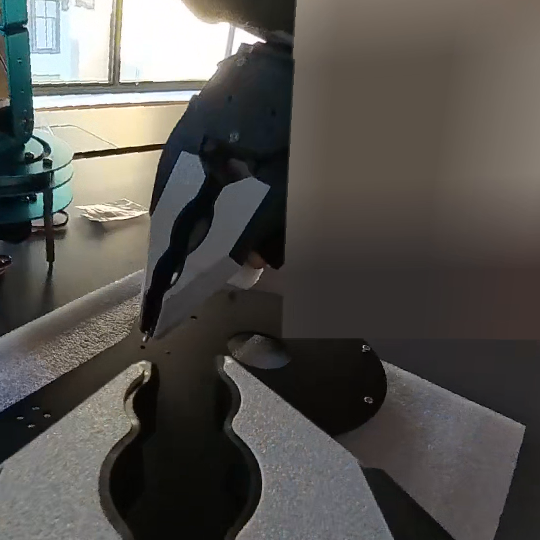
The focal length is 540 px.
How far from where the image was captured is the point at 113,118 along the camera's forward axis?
31.91 inches

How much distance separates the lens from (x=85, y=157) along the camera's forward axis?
0.652 m

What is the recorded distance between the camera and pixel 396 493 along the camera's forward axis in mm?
87

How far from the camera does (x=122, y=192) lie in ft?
1.867

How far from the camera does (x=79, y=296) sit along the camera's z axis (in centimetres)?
37.4

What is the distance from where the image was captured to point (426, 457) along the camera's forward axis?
0.299 metres
